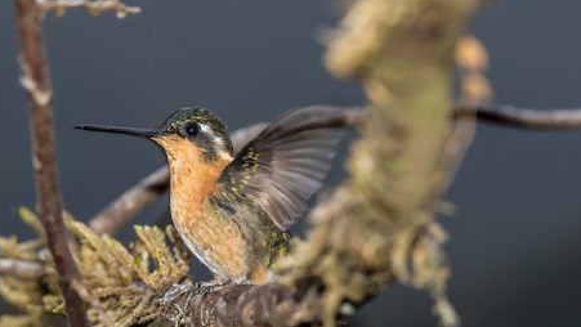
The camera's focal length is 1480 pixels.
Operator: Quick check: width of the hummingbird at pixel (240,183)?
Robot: ~5.3 cm.
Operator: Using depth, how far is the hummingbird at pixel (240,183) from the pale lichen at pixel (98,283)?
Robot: ~5.7 cm.
